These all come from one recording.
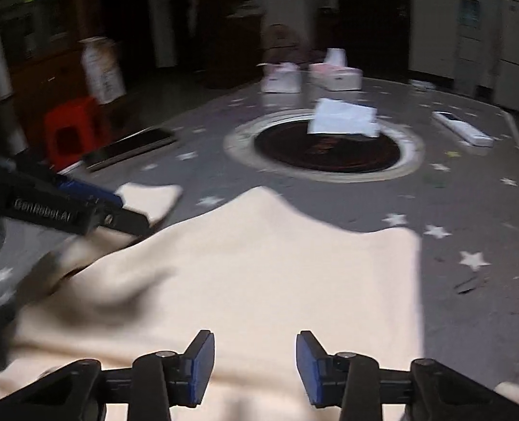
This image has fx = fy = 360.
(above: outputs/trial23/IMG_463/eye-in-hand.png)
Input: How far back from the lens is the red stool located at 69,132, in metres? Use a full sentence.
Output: The image puts the red stool located at 69,132 at a depth of 1.842 m.
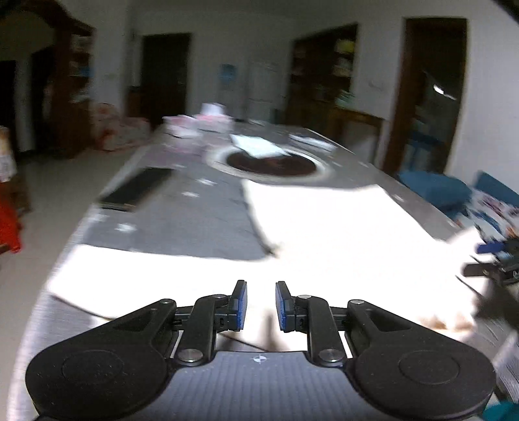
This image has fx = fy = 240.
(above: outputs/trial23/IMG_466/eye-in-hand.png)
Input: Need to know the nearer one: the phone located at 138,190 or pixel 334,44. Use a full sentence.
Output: Checking the phone located at 138,190 against pixel 334,44, the one with less depth is the phone located at 138,190.
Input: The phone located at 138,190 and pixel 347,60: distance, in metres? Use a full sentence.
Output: Going straight from the phone located at 138,190 to pixel 347,60 covers 3.511 m.
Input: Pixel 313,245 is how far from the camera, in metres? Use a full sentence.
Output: The camera sees pixel 313,245 at a depth of 0.279 m.
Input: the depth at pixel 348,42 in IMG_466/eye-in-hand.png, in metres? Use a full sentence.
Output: The estimated depth of pixel 348,42 in IMG_466/eye-in-hand.png from the camera is 2.475 m.
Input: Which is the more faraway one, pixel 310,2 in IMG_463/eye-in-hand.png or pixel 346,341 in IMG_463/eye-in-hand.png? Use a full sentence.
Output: Seen from the camera, of pixel 310,2 in IMG_463/eye-in-hand.png and pixel 346,341 in IMG_463/eye-in-hand.png the further one is pixel 310,2 in IMG_463/eye-in-hand.png.
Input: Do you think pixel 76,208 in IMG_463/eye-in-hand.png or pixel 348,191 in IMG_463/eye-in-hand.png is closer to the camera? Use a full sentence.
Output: Between pixel 76,208 in IMG_463/eye-in-hand.png and pixel 348,191 in IMG_463/eye-in-hand.png, the one more in the foreground is pixel 76,208 in IMG_463/eye-in-hand.png.
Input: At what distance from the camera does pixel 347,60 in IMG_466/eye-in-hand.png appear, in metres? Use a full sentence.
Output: Relative to the camera, pixel 347,60 in IMG_466/eye-in-hand.png sits at a depth of 2.621 m.
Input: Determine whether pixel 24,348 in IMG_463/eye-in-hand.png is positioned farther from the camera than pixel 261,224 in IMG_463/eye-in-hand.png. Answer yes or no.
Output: No
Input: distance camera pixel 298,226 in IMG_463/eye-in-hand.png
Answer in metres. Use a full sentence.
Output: The z-distance from the camera to pixel 298,226 in IMG_463/eye-in-hand.png is 0.340 m.
